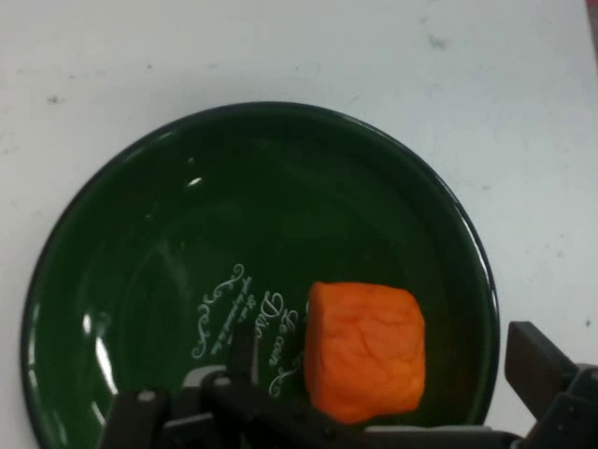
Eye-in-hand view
1. Using depth, how far is pixel (448, 17) from pixel (11, 296)?
about 0.291 meters
2. Using depth, how far is pixel (301, 99) from pixel (168, 188)?
about 0.092 meters
3. Using depth, how far is pixel (484, 335) from pixel (451, 233)?
about 0.049 meters
4. How far does the camera sit from pixel (451, 233)?
about 0.267 meters
5. Which is closer: pixel (448, 17), pixel (425, 258)?
pixel (425, 258)
6. What's the distance to pixel (484, 335) from the camera position?
about 0.248 meters
